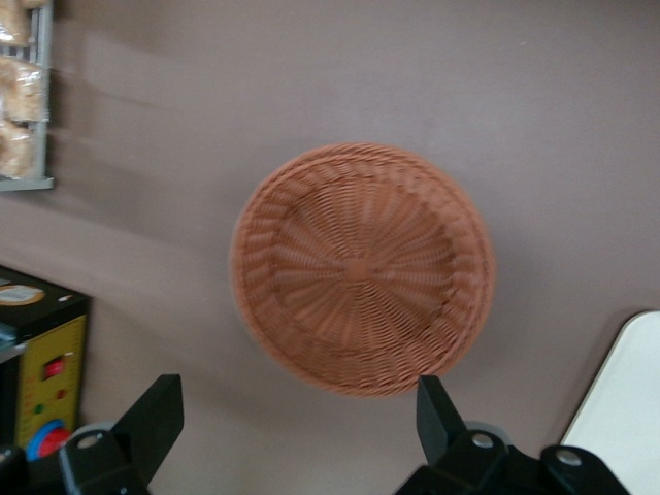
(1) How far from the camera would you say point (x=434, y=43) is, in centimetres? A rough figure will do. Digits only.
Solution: 43
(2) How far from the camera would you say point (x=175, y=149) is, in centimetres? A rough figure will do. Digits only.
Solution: 51
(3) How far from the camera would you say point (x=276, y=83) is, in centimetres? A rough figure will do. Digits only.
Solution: 47
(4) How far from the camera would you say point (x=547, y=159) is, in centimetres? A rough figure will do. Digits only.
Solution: 43
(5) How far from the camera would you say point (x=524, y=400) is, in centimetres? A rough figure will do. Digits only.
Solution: 50
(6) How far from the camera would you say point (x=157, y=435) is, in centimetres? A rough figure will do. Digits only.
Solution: 13
